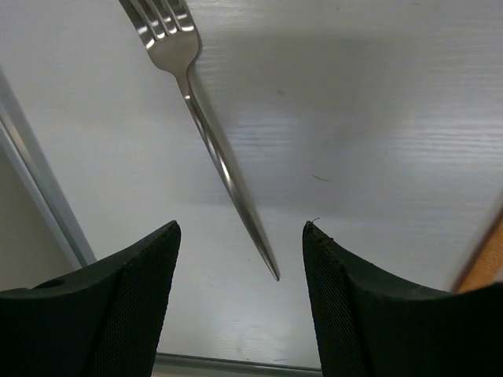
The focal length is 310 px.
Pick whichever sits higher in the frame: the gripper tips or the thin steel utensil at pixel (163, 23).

In the frame, the thin steel utensil at pixel (163, 23) appears higher than the gripper tips.

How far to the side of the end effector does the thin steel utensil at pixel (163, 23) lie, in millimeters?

About 36 millimeters to the left, I think.

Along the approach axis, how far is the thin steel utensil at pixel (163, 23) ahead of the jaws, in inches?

2.7 inches forward.

